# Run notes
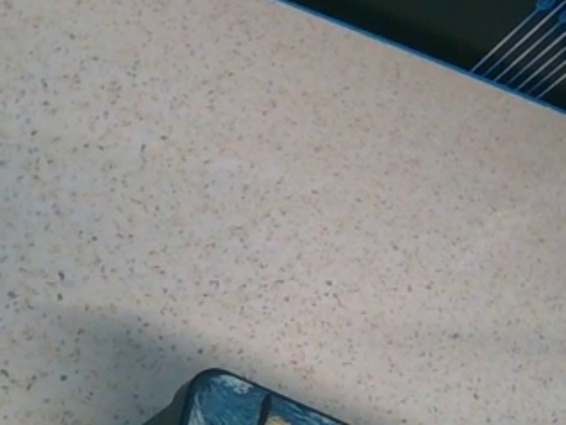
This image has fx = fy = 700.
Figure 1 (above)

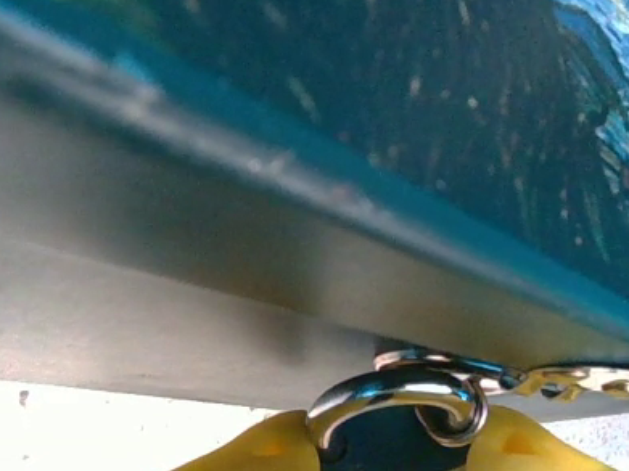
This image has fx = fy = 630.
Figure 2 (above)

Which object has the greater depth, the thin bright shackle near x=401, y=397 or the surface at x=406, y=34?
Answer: thin bright shackle near x=401, y=397
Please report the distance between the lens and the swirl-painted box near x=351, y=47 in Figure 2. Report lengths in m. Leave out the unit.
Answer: 0.047
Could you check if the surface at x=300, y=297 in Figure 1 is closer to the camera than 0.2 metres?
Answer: no
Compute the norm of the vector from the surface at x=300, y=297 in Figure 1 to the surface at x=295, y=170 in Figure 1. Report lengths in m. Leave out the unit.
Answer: 0.099
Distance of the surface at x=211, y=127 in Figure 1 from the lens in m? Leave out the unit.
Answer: 0.451
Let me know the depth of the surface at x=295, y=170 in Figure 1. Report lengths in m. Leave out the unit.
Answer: 0.475
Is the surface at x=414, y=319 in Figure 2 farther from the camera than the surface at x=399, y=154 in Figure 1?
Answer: no
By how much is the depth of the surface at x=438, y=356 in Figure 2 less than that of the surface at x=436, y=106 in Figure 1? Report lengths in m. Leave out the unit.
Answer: 0.550
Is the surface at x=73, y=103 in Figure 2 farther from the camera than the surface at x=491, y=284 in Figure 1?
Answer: no
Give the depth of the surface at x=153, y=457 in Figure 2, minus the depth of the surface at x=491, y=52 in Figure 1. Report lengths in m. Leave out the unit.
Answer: -0.566
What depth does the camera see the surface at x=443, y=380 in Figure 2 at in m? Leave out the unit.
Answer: 0.078
